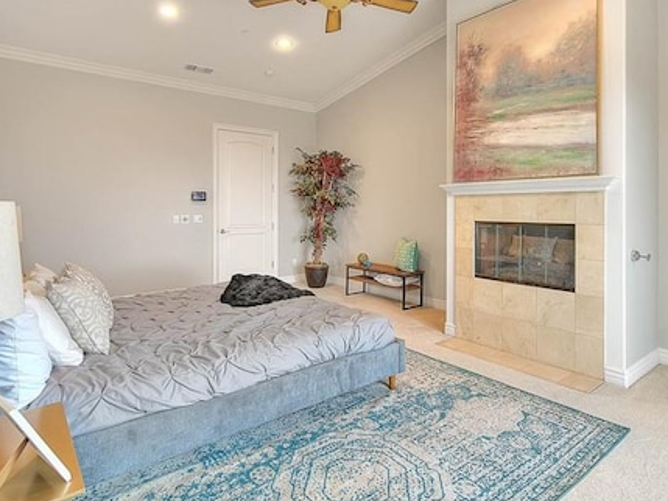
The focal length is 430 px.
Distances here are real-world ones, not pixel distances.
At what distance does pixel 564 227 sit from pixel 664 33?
1710mm

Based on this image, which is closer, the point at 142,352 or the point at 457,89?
the point at 142,352

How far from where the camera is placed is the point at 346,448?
2.27 m

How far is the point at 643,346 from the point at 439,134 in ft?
9.53

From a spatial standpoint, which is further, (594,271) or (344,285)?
(344,285)

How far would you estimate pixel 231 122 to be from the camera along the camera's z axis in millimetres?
6041

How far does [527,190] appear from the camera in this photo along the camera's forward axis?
10.9 feet

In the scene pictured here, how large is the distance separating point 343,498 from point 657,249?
306 centimetres

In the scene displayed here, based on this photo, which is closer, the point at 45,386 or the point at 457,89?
the point at 45,386

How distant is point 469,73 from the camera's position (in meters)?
3.63

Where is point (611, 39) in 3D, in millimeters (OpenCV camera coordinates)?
(1944, -1479, 2800)

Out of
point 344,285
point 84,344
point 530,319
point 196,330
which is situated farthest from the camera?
point 344,285

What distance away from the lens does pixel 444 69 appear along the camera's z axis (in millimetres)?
4712

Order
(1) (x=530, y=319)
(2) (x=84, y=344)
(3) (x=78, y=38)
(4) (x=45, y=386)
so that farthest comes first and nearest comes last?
1. (3) (x=78, y=38)
2. (1) (x=530, y=319)
3. (2) (x=84, y=344)
4. (4) (x=45, y=386)

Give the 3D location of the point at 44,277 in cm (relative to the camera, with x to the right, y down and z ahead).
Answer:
(-179, 16, 273)

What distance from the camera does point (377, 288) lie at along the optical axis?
5.96m

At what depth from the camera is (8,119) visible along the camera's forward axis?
4599mm

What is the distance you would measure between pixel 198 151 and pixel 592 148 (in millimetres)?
4719

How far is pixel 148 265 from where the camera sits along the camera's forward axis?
218 inches

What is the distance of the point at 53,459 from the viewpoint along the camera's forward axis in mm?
1173

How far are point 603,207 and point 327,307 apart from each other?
2.08 m

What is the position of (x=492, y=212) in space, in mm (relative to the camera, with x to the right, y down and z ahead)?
(1379, -337, 3606)

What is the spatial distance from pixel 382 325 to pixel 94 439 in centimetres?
168
